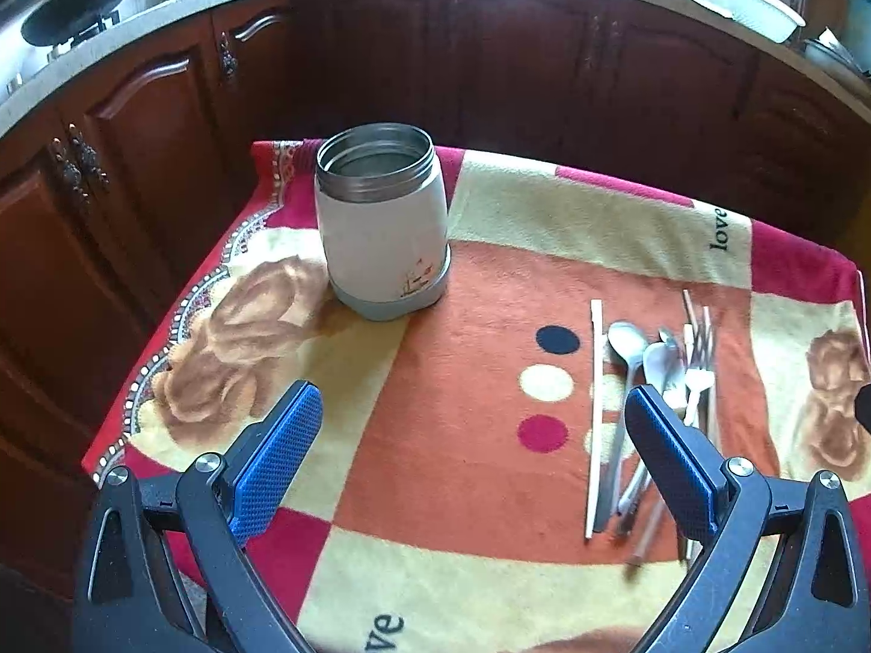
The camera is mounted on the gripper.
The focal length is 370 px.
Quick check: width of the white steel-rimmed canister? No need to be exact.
~4 inches.
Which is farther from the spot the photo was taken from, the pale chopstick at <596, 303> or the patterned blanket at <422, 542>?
The pale chopstick.
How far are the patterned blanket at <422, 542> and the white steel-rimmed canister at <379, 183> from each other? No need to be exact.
~9 inches.
